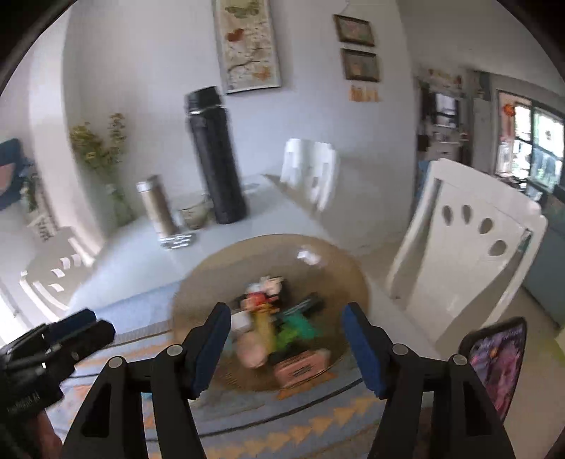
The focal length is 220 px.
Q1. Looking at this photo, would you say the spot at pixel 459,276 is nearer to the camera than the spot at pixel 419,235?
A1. yes

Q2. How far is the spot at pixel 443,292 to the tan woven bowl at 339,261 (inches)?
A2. 16.1

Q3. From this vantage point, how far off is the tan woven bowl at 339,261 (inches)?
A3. 12.4

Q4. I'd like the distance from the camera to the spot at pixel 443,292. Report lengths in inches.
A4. 18.9

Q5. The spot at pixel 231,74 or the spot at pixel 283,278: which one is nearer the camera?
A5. spot at pixel 283,278

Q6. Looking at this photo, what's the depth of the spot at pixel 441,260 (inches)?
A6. 18.9

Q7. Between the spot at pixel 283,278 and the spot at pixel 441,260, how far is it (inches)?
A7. 17.5

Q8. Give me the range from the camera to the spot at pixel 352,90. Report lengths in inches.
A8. 35.5

